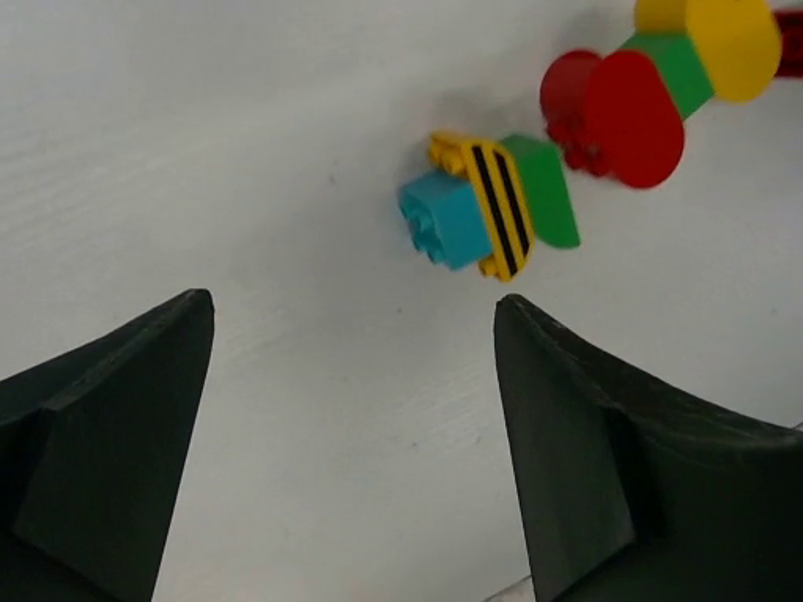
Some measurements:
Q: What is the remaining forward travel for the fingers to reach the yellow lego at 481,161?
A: 89 millimetres more.
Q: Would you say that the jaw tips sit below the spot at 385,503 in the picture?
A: No.
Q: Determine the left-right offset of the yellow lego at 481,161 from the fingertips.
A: Best guess: 47 millimetres right.
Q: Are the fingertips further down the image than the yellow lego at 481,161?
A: Yes.
